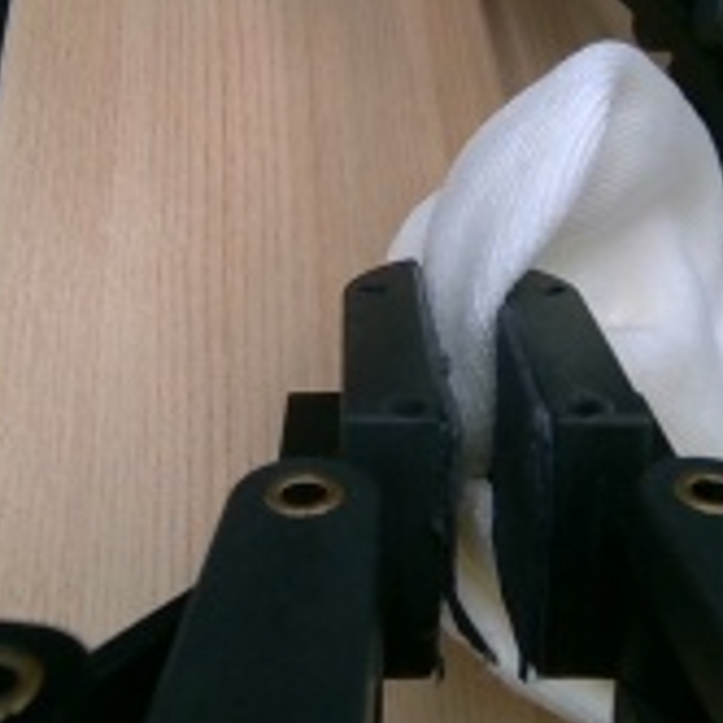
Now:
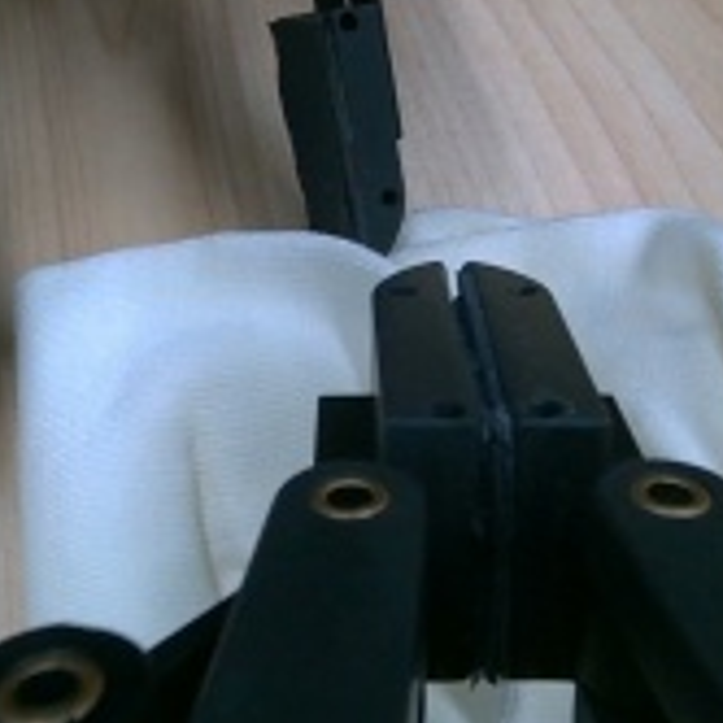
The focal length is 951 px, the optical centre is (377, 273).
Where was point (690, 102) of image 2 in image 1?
out of view
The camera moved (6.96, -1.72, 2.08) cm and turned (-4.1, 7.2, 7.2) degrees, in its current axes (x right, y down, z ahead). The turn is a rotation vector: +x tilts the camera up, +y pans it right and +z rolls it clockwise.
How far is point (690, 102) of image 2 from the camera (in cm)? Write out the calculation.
Same point in image 1: out of view, so can't triangulate
Depth by eye: about 19.9 cm
